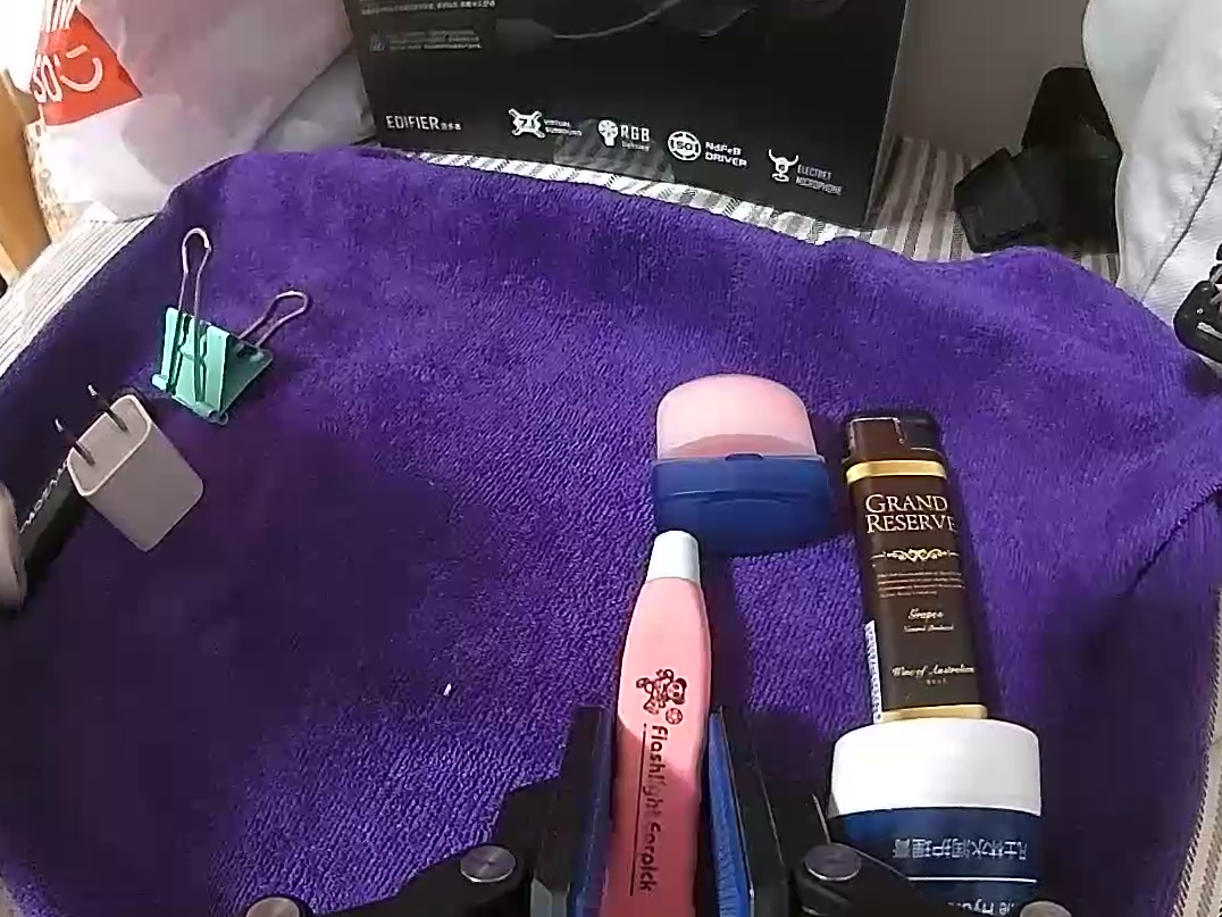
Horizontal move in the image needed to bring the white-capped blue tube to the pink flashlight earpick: left.
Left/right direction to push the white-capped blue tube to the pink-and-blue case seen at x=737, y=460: left.
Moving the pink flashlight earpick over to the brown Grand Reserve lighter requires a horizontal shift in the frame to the right.
